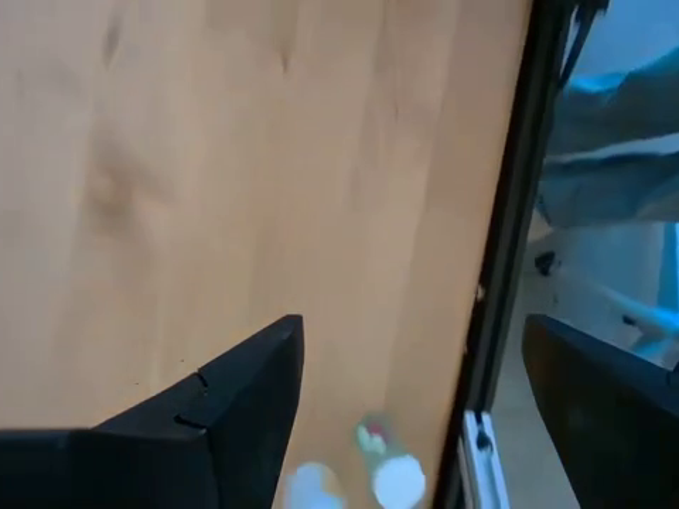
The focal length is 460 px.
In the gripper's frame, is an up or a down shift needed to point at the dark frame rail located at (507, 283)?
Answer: Down.
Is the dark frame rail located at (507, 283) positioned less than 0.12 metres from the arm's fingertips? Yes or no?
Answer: No.
